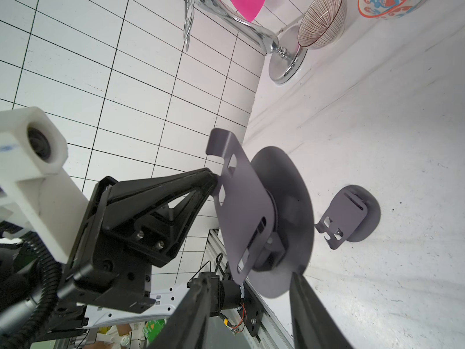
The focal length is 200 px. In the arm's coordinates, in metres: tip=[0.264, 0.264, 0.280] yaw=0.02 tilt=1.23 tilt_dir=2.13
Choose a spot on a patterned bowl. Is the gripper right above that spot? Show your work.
Patterned bowl: pixel (371, 12)
Spot straight below the gripper: (280, 286)
Offset right in the picture ≈ 0.057 m
Offset up in the picture ≈ 0.386 m
Picture right, in the arm's axes = (cos(yaw), sin(yaw)) = (cos(0.02), sin(0.02)) = (1.000, 0.020)
Picture up, in the arm's axes = (-sin(yaw), cos(yaw)) = (-0.020, 1.000)
Move = offset right × picture right + offset up × picture up = 0.057 × (1.000, 0.020) + 0.386 × (-0.020, 1.000) = (0.049, 0.387) m
New position = tip + move = (0.264, 0.264) + (0.049, 0.387) = (0.313, 0.651) m
Length of the move = √(0.049² + 0.387²) = 0.390 m
Lined up (within 0.02 m)? 0.390 ≥ 0.02, so no
